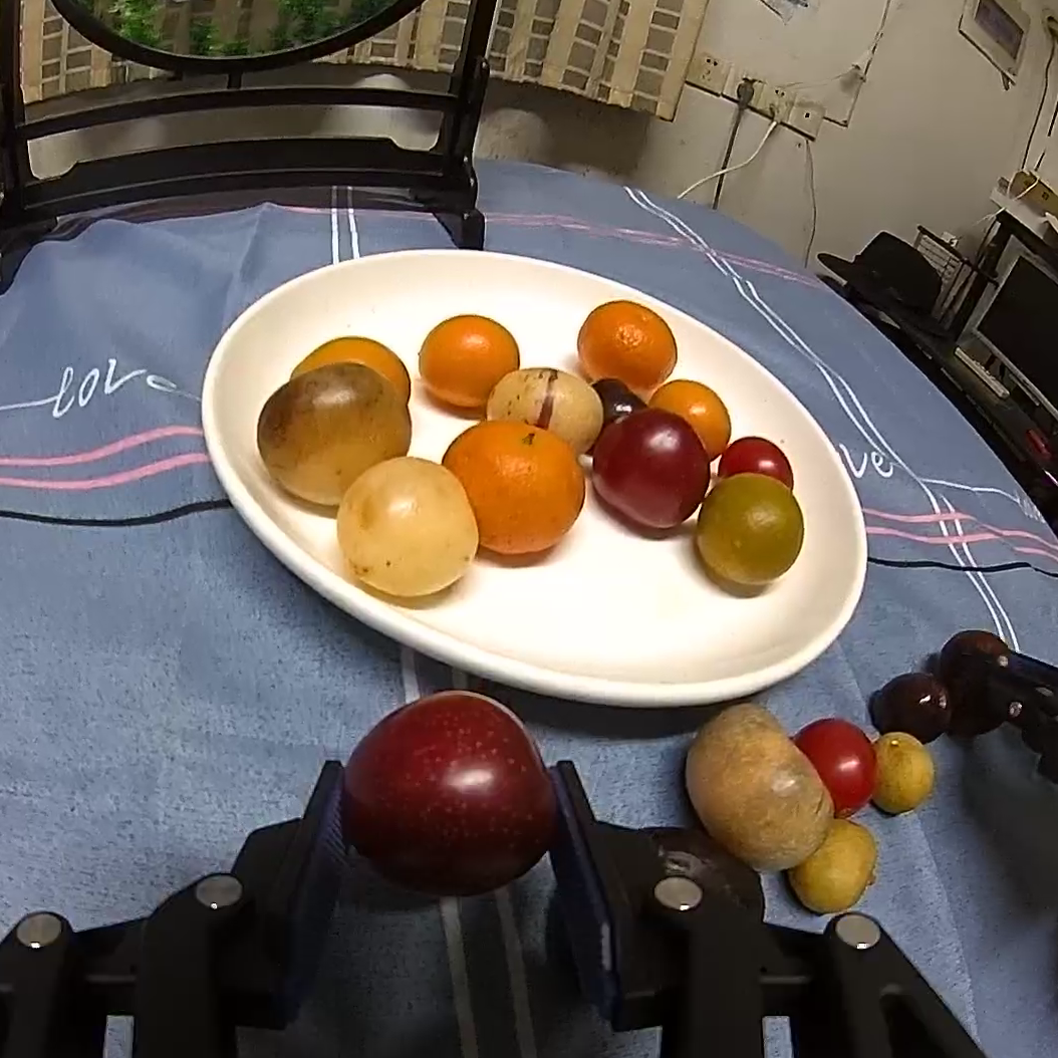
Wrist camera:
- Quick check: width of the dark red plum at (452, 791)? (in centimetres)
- Approximately 3.6 cm
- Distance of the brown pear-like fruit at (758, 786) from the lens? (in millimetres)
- Approximately 126 mm
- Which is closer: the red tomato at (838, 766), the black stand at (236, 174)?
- The red tomato
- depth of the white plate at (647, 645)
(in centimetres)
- Approximately 18.2 cm
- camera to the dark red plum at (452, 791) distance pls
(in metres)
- Approximately 0.095 m
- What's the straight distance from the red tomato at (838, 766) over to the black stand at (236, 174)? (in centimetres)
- Approximately 49.1 cm
